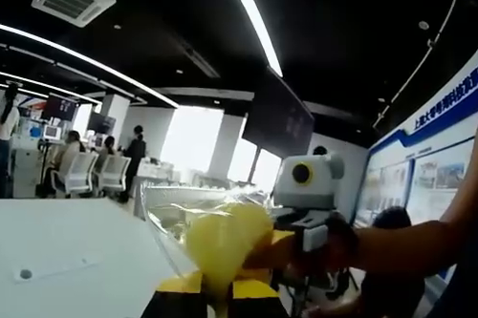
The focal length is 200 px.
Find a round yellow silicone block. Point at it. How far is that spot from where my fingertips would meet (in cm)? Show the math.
Where the fingertips would meet: pixel (214, 253), depth ≈ 12.4 cm
Round yellow silicone block: pixel (220, 240), depth ≈ 10.5 cm
Ahead = object depth - fingertip depth = 10.5 - 12.4 = -1.9 cm
Right of the fingertips ≈ 0.4 cm
Down from the fingertips ≈ -1.6 cm
Distance = √(ahead² + right² + down²) = √((-1.9)² + 0.4² + (-1.6)²) = 2.5 cm
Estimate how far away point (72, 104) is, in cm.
233.1
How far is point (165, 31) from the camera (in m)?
2.102
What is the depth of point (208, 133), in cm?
412.4
